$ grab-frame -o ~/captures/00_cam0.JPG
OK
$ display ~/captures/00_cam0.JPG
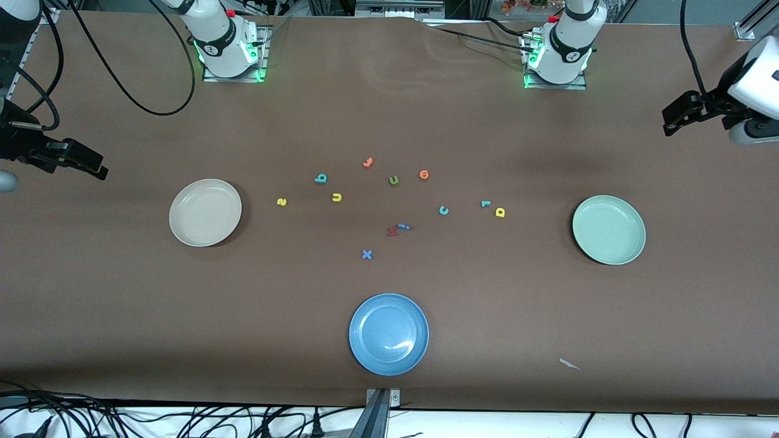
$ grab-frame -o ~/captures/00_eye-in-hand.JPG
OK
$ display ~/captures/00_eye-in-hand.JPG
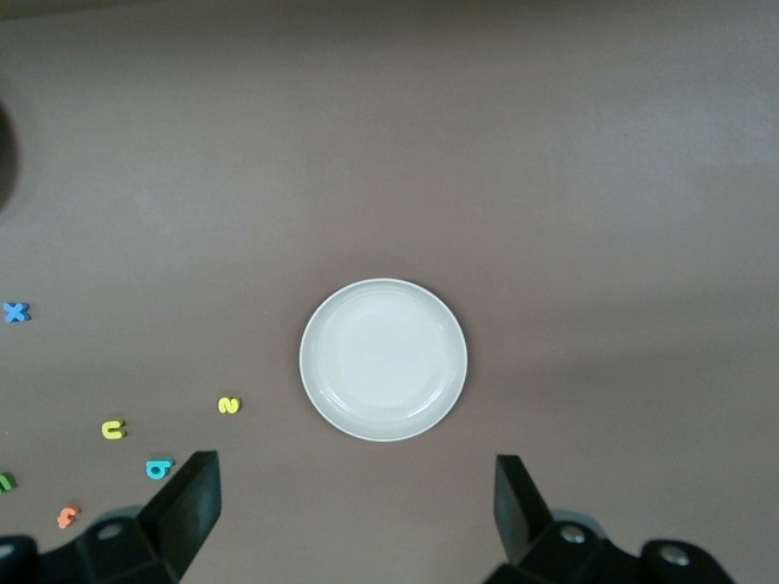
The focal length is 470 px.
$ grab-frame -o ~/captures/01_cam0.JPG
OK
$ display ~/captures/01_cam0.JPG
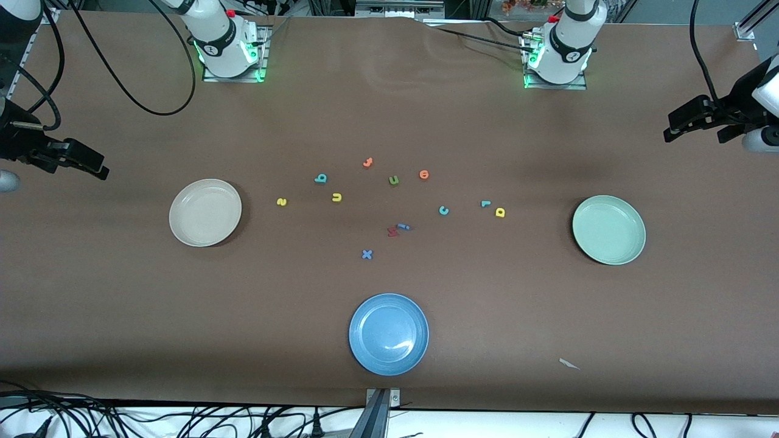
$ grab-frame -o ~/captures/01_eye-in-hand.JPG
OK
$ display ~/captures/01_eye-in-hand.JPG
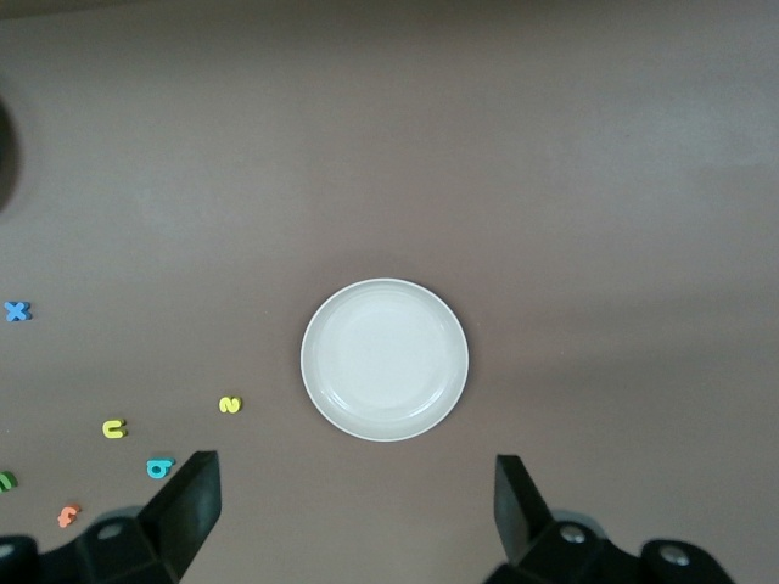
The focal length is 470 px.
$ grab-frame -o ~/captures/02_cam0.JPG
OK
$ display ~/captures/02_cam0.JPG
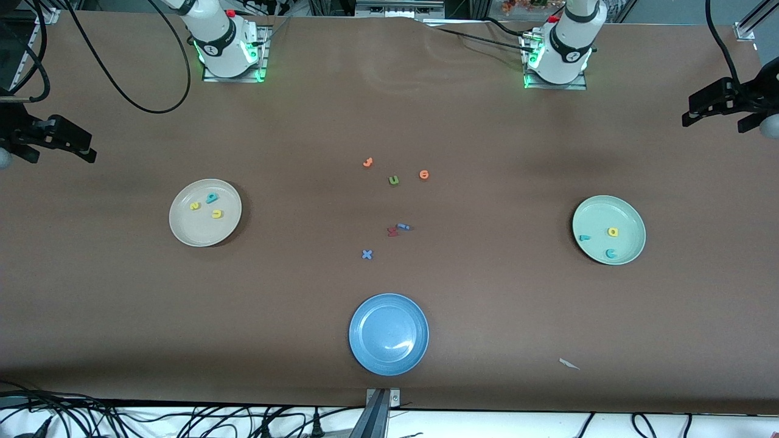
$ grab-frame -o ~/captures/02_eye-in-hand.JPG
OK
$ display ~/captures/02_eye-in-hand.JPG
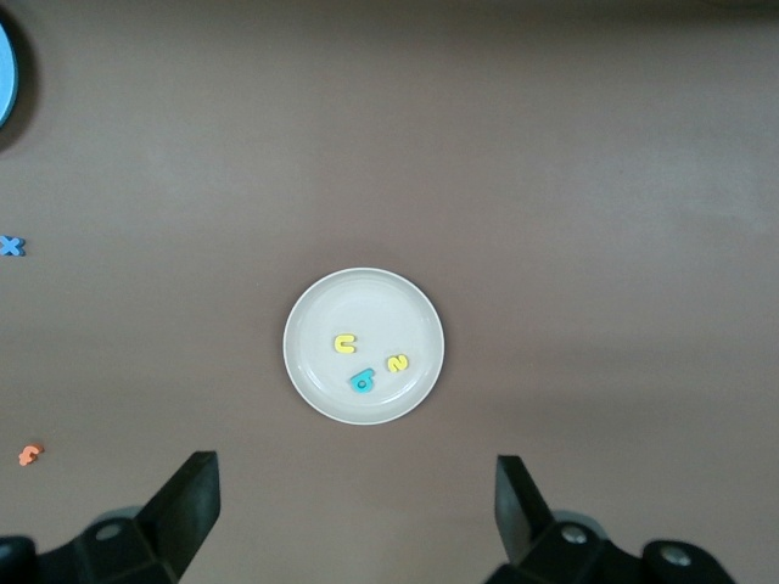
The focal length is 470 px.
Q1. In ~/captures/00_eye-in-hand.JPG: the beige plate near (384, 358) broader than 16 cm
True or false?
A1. True

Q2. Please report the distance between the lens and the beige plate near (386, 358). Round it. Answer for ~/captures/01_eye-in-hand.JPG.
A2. 58 cm

